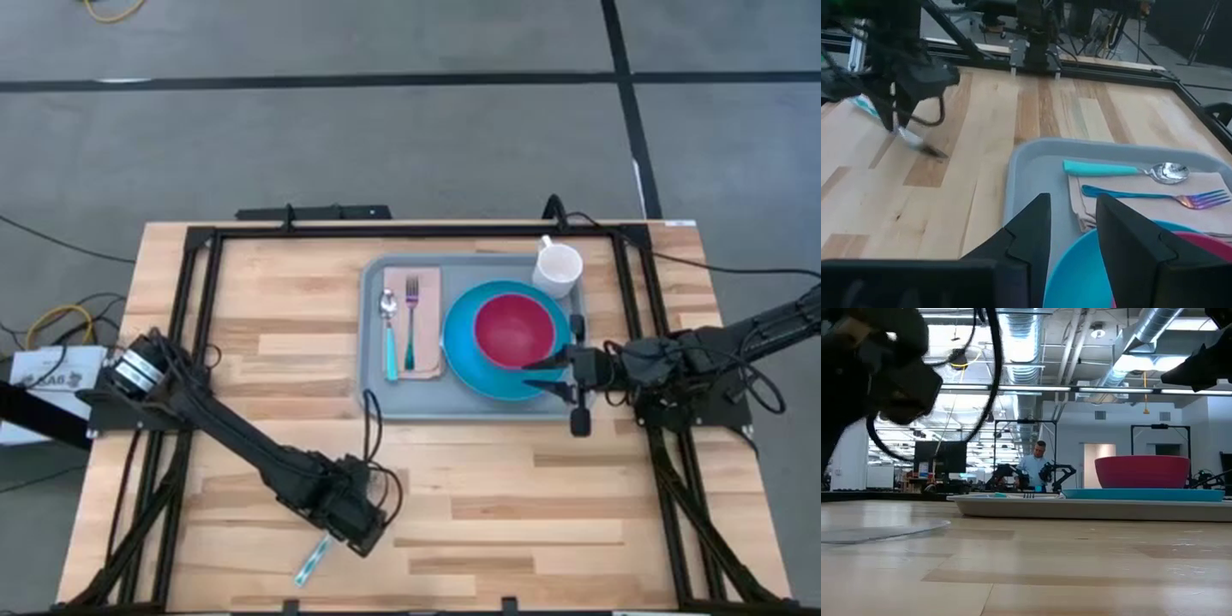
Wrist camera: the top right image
front-most of point <888, 179>, point <825, 107>	point <888, 179>
real distance the tray seen at <1028, 171> to point <903, 214>	0.16 metres
which farther point <903, 214> or the tray seen at <1028, 171>	the tray seen at <1028, 171>
point <1198, 47> range from camera	3.50 metres
further back: point <1067, 210> or point <1149, 109>	point <1149, 109>
distance from camera to point <843, 161>	0.38 metres
point <1149, 109> to point <843, 161> straight line	0.56 metres
